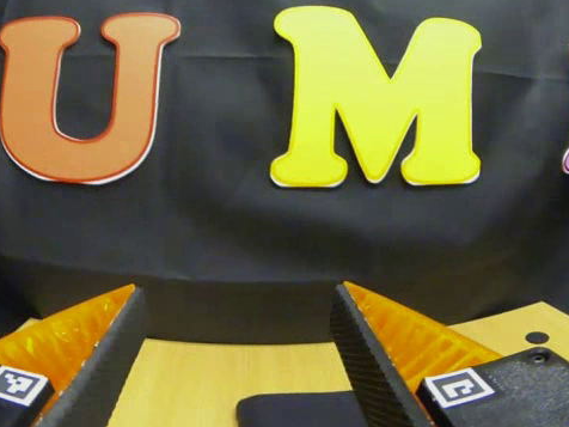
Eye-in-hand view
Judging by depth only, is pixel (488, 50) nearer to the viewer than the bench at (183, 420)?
no

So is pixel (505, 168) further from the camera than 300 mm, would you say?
yes

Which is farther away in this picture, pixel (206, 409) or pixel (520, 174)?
pixel (520, 174)

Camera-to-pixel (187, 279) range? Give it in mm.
about 572 mm

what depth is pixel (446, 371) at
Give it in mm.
about 84 mm

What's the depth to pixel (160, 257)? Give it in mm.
about 554 mm

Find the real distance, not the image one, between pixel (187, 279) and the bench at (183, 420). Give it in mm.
about 253 mm

